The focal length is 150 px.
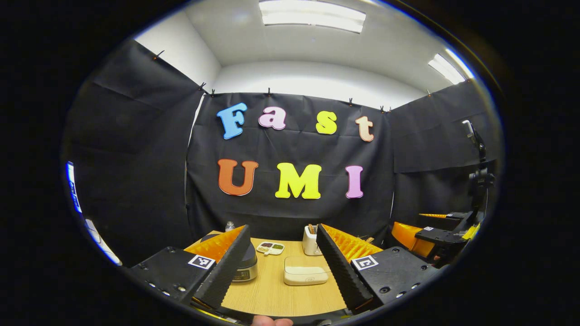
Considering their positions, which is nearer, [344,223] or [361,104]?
[344,223]

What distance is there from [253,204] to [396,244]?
1.315 meters

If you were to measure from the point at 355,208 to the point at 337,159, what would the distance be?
1.521ft

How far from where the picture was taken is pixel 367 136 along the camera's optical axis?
110.8 centimetres

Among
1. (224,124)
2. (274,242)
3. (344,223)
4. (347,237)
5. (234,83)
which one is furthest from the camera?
(234,83)

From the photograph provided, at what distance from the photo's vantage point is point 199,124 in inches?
42.83

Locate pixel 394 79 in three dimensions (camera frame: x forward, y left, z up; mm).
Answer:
(1377, -1634, 1508)

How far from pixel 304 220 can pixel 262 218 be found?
12.54 inches

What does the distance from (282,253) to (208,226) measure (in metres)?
0.703

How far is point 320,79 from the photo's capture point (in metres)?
1.372

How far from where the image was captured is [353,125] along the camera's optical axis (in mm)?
1139

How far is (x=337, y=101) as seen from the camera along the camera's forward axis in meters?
1.183

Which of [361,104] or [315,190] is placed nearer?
[315,190]

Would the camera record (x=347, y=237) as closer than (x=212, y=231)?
Yes

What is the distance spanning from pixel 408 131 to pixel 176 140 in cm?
205.7

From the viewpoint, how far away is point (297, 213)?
1016 millimetres

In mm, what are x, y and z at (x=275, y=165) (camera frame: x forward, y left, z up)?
(1093, 100, -7)

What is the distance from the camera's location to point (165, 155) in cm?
76.1

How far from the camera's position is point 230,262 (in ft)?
0.260

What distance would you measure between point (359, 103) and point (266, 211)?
1412 millimetres

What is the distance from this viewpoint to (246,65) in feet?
4.992

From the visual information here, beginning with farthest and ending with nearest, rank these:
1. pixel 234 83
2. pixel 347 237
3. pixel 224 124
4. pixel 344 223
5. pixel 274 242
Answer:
pixel 234 83 → pixel 224 124 → pixel 344 223 → pixel 274 242 → pixel 347 237

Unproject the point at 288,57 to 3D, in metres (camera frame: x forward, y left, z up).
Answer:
(1.495, 0.001, 1.733)
